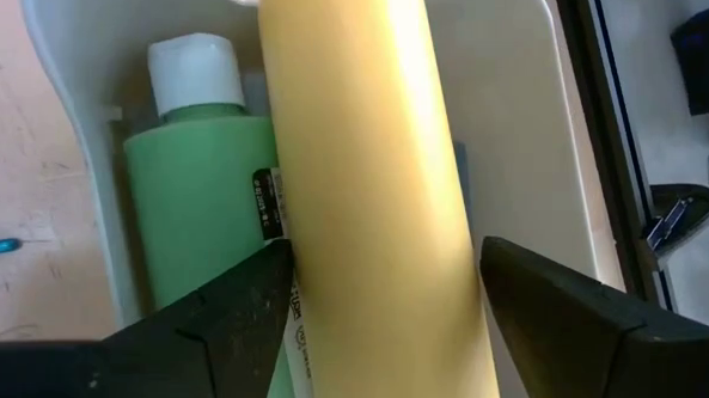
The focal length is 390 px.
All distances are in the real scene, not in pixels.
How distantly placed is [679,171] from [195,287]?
8.269 feet

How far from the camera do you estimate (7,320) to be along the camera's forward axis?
0.409ft

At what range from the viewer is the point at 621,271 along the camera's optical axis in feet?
0.867

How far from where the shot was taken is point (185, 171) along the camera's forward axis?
3.89 inches

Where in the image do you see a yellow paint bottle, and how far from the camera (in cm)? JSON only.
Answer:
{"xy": [361, 136], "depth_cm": 9.0}

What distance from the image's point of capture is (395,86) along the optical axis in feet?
0.297

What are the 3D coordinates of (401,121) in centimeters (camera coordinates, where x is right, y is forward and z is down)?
(1.1, 9.1, -1.8)

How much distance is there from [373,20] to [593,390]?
87mm

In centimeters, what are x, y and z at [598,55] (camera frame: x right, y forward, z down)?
(15.8, 24.7, -9.3)

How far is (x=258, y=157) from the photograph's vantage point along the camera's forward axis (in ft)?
0.349

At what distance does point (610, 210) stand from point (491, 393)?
0.219 metres

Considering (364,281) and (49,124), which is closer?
(364,281)

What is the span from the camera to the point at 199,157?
9.9cm

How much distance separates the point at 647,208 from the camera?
0.845ft

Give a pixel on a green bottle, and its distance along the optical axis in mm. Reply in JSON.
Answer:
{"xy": [200, 185], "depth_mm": 100}

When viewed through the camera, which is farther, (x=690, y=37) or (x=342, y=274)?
(x=690, y=37)

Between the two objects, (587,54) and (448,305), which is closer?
(448,305)

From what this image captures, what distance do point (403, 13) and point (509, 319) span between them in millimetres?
81

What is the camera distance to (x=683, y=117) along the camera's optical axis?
6.560ft
